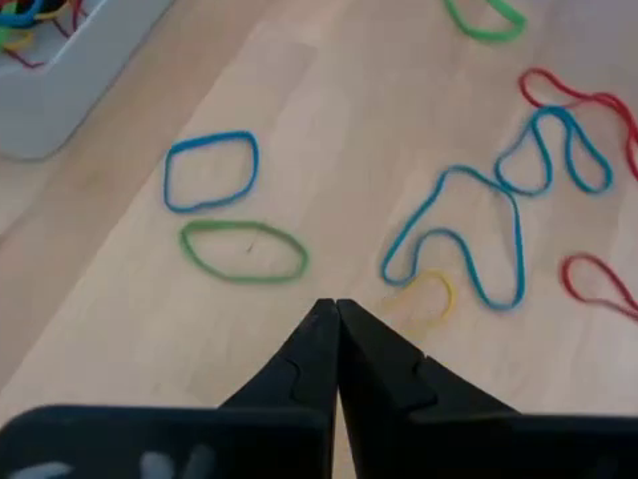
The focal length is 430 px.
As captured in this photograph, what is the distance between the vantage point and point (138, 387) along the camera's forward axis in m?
0.216

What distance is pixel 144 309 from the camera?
0.746ft

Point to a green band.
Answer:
(245, 250)

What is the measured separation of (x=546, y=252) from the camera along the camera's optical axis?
28.8 centimetres

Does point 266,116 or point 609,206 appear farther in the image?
point 609,206

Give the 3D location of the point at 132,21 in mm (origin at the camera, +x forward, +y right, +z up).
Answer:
(249, -112, 130)

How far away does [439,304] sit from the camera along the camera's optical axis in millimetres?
263

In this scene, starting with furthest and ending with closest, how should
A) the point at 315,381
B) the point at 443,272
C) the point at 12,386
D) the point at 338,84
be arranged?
1. the point at 338,84
2. the point at 443,272
3. the point at 12,386
4. the point at 315,381

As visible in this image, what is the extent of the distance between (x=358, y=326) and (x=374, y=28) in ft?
0.934

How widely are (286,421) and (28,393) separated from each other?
0.761ft

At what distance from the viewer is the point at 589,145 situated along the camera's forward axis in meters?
0.318

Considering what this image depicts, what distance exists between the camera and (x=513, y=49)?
13.17 inches

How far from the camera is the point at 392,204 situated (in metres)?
0.276

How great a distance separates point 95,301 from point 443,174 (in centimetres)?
22.6

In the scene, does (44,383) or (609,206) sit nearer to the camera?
(44,383)

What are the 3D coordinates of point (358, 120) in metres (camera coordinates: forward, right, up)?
(0.290, 0.025, 0.079)

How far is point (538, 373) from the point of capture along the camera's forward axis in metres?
0.262

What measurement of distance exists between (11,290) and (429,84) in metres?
0.293
